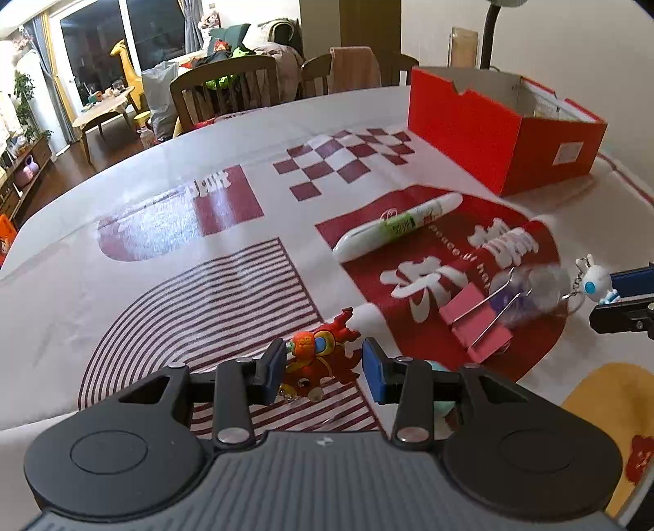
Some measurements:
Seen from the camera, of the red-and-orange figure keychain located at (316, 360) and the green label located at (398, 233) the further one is the green label.
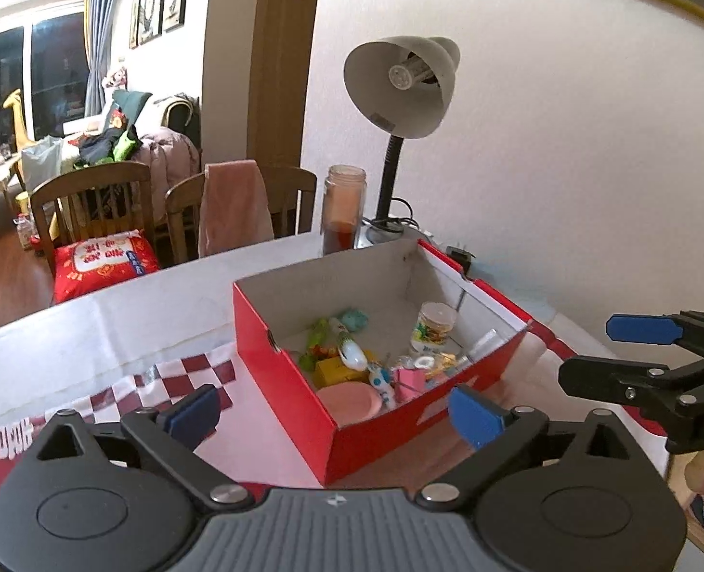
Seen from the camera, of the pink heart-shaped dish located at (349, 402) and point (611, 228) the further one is point (611, 228).
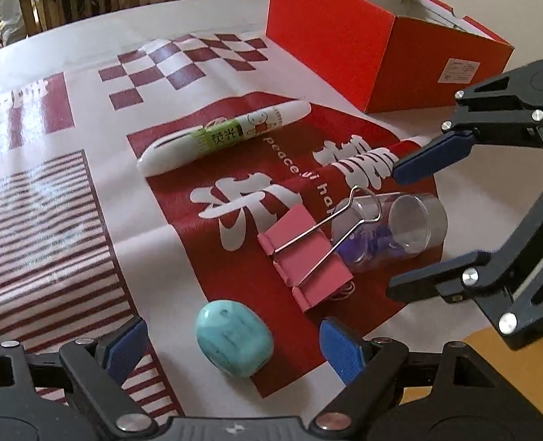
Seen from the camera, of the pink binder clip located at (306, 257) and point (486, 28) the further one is point (486, 28).
